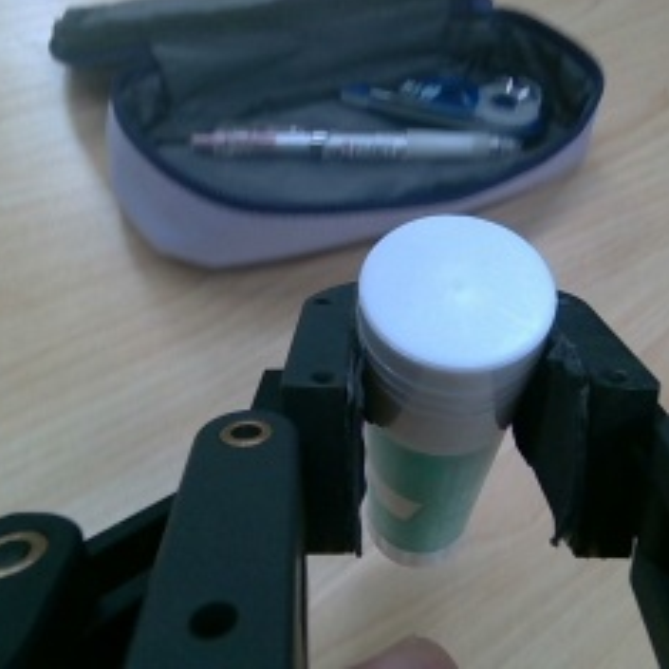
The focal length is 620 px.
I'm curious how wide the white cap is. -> 0.028 meters
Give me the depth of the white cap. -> 0.092 meters
